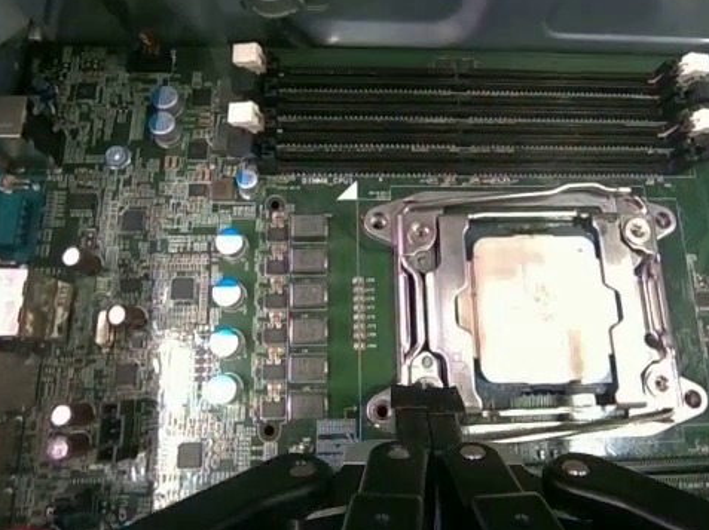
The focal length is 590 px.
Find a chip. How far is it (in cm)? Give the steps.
Pixel: (306, 367)
Opposite edges: (289, 368), (327, 368)
Size in pixels = 327 - 289 = 38 px
Physical size ≈ 1.1 cm
Distance from the camera = focal length · physical size / size in pixels = 590 · 1.1 / 38 = 17.1 cm
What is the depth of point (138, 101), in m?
0.20
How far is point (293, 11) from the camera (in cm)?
19.0
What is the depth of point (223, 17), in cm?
19.1
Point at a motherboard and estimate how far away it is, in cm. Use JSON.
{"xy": [266, 236], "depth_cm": 18.5}
